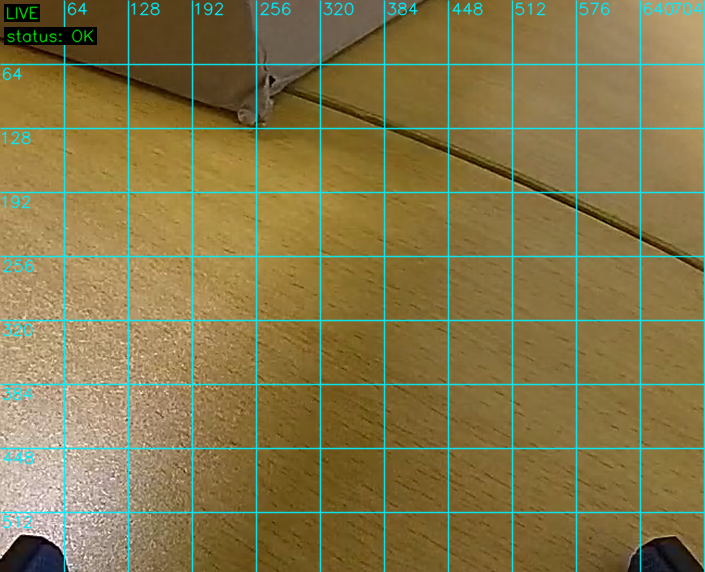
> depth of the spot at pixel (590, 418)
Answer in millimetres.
140
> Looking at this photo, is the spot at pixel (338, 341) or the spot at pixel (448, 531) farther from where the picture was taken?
spot at pixel (338, 341)
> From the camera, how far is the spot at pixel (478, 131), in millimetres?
208
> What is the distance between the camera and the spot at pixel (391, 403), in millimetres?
144
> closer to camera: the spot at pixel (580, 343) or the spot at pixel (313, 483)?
spot at pixel (313, 483)
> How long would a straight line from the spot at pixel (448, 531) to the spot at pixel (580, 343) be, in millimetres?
58
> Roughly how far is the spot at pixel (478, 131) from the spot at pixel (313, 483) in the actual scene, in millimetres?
127
